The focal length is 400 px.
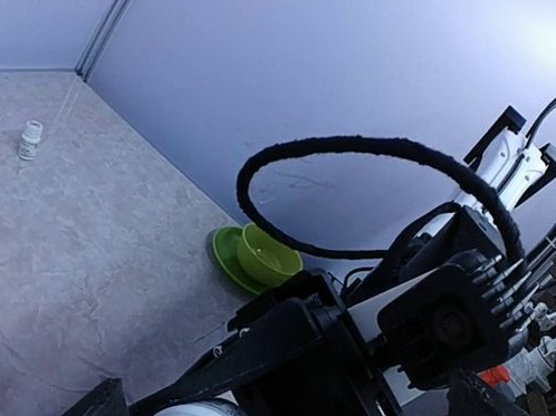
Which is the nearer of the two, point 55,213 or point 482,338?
point 482,338

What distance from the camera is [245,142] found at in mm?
780

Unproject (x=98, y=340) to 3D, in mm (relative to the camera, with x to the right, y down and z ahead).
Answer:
(-184, 136, 361)

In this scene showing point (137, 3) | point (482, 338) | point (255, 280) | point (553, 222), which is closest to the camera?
point (482, 338)

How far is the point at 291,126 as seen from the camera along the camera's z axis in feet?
2.447

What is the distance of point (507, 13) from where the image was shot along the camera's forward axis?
57.1 centimetres

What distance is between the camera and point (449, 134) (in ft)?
2.176

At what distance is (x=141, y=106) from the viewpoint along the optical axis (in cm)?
82.9

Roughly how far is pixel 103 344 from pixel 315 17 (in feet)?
2.099

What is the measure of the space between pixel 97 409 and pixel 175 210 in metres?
0.574

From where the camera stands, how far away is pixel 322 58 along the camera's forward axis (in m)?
0.696

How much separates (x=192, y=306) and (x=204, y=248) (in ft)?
0.436

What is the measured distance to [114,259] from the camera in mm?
462

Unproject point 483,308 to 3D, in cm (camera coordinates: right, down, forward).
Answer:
(5.6, 2.7, 9.5)

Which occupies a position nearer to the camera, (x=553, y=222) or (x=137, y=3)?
(x=553, y=222)

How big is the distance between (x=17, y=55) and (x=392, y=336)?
0.827 m

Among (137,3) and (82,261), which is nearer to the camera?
(82,261)

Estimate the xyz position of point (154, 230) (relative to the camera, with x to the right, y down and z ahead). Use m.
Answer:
(-0.181, 0.033, 0.559)

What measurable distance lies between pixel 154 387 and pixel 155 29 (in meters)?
0.721

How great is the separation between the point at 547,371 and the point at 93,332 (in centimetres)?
130.4

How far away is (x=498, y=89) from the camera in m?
0.614

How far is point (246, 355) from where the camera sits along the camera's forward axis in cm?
13.1

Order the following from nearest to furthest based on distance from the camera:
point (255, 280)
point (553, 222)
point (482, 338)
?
1. point (482, 338)
2. point (255, 280)
3. point (553, 222)
